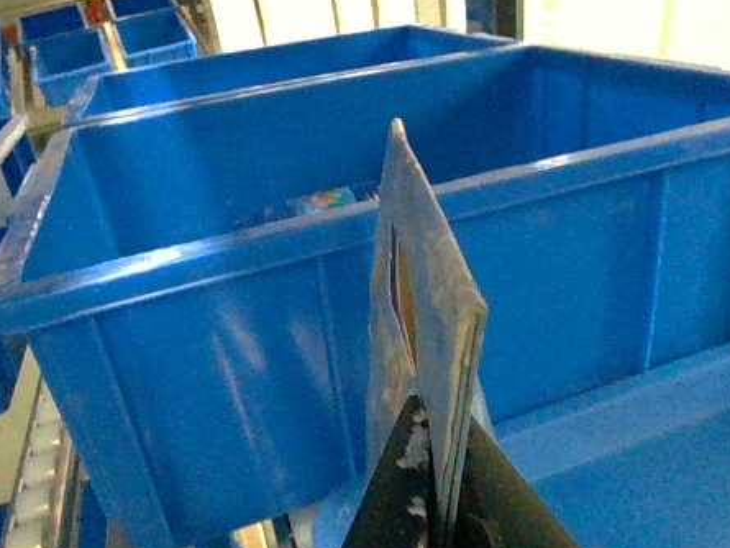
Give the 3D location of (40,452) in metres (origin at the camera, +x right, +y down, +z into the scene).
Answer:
(-0.243, 0.134, 0.500)

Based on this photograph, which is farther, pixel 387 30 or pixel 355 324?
pixel 387 30

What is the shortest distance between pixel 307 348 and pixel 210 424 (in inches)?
2.35

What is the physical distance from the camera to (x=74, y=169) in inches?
19.88

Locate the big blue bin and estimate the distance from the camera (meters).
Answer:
(223, 307), 0.299 meters

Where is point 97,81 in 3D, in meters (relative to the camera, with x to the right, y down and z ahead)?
(-0.318, -0.231, 0.794)

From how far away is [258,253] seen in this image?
28.8 centimetres

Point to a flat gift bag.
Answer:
(420, 307)

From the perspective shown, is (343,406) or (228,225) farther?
(228,225)

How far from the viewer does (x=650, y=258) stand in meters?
0.38

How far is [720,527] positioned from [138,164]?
0.51 m

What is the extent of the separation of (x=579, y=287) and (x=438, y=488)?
0.31m

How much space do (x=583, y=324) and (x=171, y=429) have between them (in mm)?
231

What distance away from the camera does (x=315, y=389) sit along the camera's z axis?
33.6 centimetres

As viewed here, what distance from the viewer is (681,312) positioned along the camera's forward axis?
402 millimetres

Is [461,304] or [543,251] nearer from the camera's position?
[461,304]

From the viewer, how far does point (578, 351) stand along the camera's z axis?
39.2 cm

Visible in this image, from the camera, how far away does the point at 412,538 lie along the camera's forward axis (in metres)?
0.07

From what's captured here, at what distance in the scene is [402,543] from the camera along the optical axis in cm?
6.8
